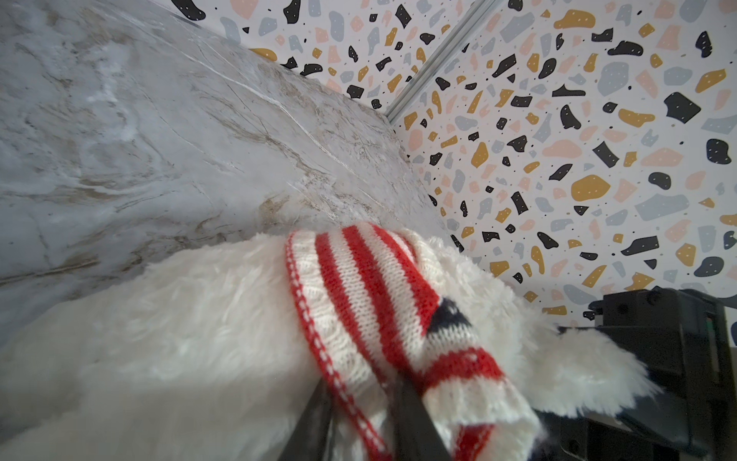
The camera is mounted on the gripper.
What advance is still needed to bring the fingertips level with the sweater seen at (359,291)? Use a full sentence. Counting only the direction the gripper points, the sweater seen at (359,291) is ahead of the jaw tips by 0.019 meters.
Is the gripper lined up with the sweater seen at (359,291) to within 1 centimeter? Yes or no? no
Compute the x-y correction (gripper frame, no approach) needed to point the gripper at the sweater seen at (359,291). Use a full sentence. The alignment correction needed for the sweater seen at (359,291) in the tool frame is 0.001 meters to the left and 0.028 meters up.
